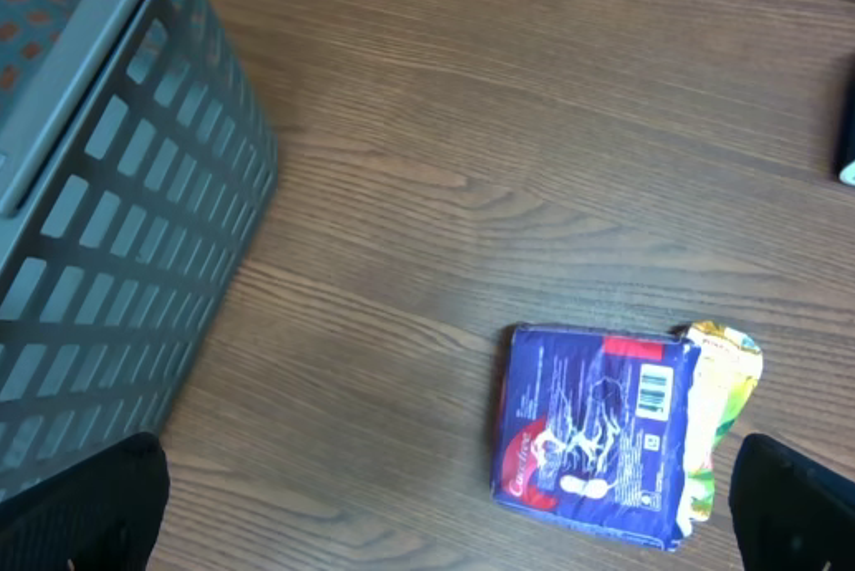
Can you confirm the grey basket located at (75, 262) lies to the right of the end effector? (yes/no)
no
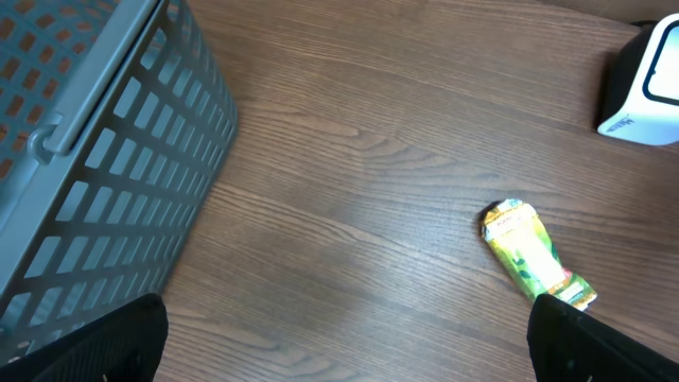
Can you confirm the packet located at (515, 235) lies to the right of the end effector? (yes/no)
yes
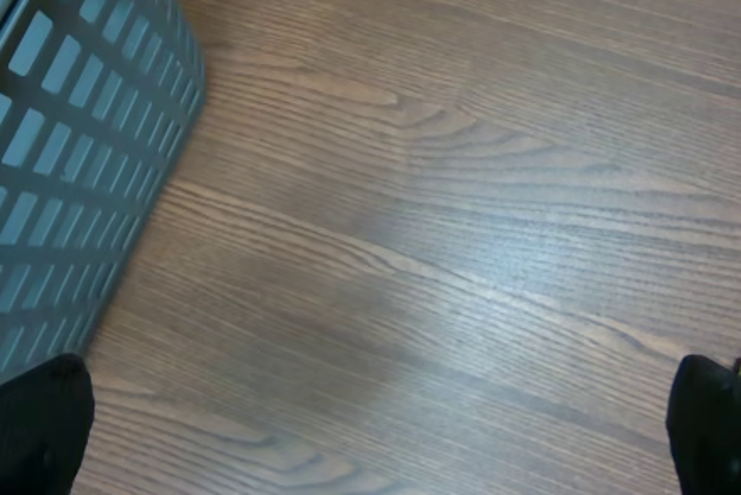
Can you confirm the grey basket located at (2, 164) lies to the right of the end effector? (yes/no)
no
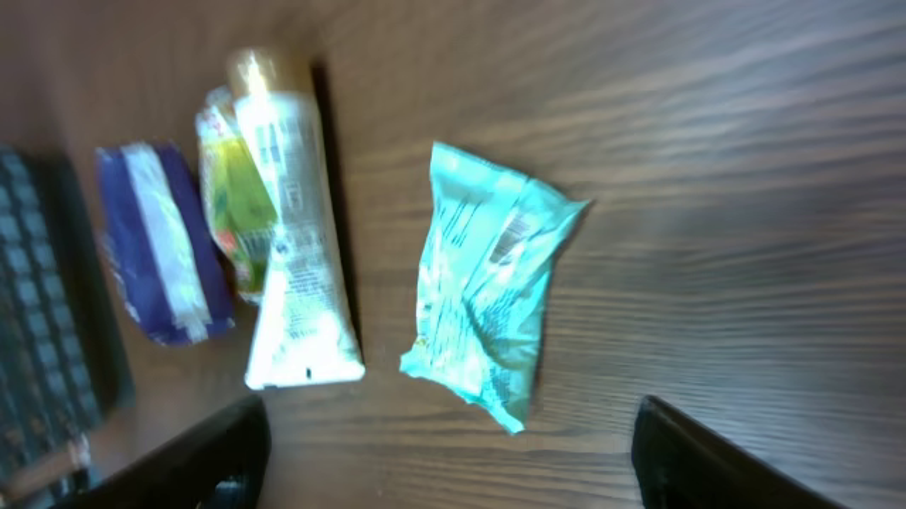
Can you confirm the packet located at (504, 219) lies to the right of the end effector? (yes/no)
yes
